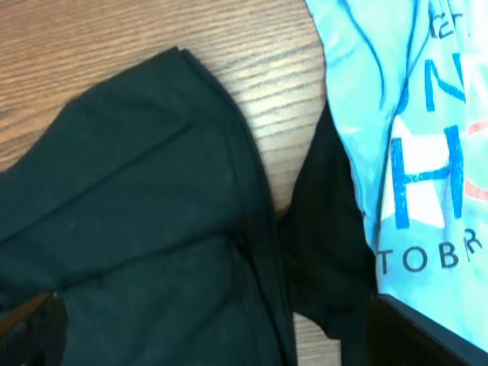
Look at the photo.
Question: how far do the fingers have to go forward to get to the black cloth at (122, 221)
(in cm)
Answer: 19.0 cm ahead.

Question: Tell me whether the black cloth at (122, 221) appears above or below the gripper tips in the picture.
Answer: The black cloth at (122, 221) appears above the gripper tips in the picture.

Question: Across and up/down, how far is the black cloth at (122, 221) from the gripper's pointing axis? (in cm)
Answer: Go 7.5 cm to the left and 9.0 cm down.

